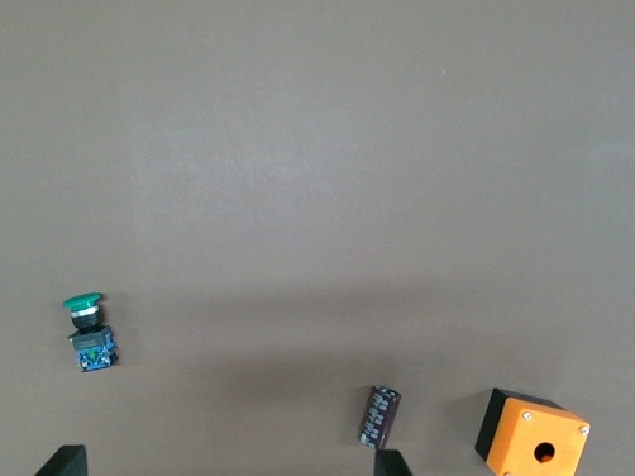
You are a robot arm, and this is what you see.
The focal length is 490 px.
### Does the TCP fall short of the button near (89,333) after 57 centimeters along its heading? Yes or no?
no

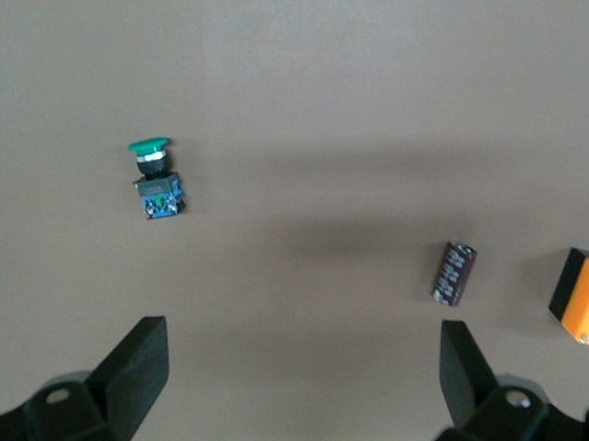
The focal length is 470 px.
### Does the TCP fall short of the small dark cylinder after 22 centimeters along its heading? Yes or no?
yes

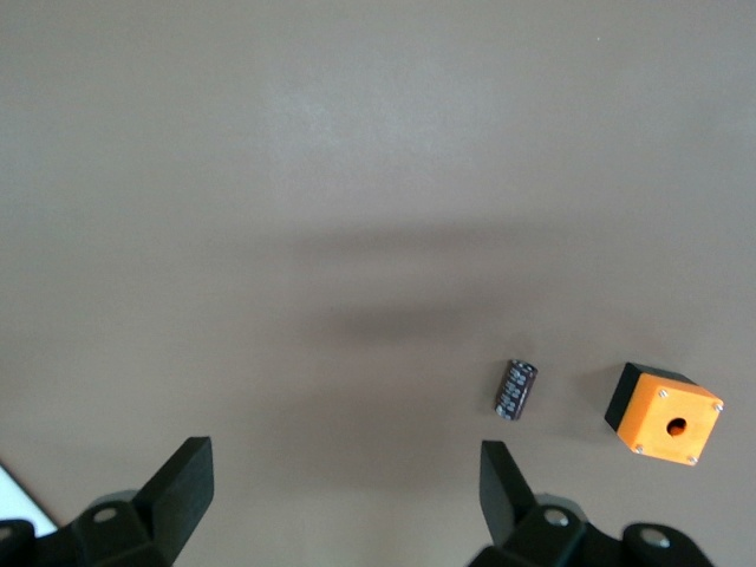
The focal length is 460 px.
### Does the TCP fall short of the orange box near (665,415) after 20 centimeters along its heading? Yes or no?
yes

